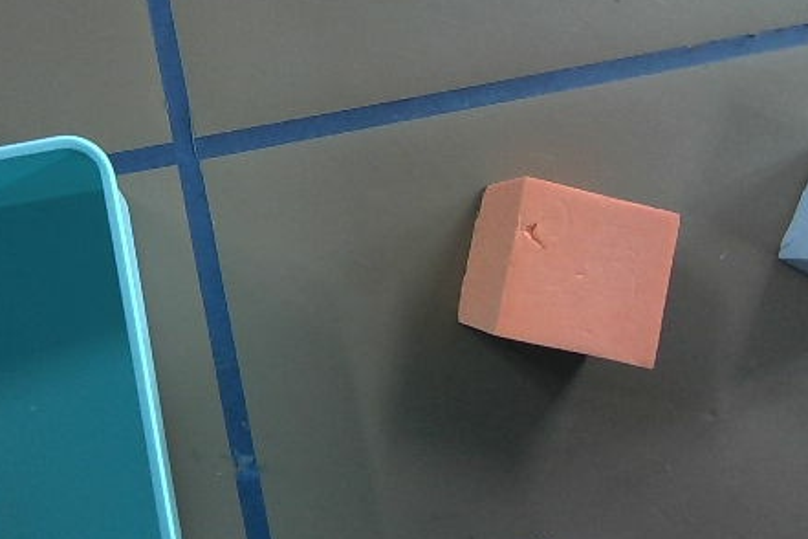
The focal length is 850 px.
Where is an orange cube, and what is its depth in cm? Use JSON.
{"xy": [568, 270], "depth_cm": 32.0}
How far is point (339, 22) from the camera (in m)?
0.38
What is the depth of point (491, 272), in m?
0.34
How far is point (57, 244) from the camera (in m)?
0.36
